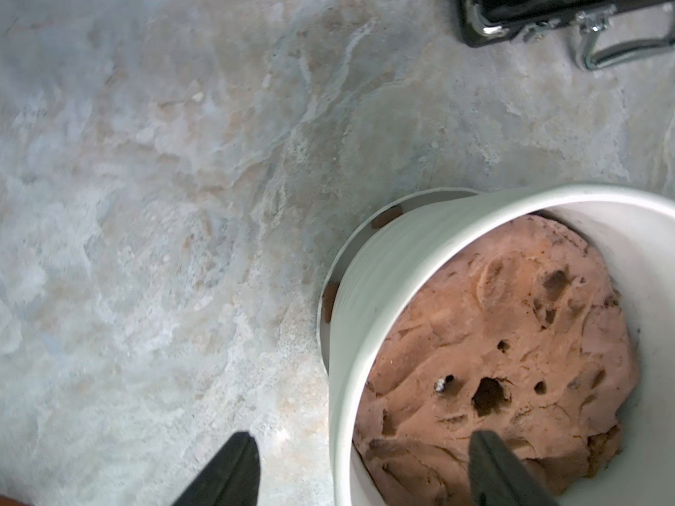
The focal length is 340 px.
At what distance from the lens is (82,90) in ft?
0.90

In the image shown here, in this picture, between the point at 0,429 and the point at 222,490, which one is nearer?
the point at 222,490

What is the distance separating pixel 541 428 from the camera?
0.19 m

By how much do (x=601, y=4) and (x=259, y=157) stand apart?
287 mm

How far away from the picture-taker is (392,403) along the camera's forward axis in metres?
0.19

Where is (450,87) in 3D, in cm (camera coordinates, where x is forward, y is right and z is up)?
(27.8, 9.7, 13.1)

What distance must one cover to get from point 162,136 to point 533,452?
333 mm

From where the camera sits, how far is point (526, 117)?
283 millimetres

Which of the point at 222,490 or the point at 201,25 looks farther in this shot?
the point at 201,25

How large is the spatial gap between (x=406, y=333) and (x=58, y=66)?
31.1cm

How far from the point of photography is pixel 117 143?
0.910ft

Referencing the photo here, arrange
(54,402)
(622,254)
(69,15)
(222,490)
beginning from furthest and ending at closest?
(54,402), (69,15), (622,254), (222,490)

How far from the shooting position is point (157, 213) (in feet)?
0.93

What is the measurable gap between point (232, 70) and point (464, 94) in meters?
0.19

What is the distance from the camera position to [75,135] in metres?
0.28

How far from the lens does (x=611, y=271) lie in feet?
0.61

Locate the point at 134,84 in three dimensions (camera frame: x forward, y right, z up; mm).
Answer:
(273, -153, 121)

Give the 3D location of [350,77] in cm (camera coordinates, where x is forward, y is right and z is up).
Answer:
(27.6, 1.2, 13.4)

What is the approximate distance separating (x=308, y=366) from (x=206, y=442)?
108 mm

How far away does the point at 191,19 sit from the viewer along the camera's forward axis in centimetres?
26.9

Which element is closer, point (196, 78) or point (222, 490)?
point (222, 490)

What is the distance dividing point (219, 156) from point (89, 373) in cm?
19.9

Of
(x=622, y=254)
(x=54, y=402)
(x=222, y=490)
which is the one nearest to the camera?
(x=222, y=490)
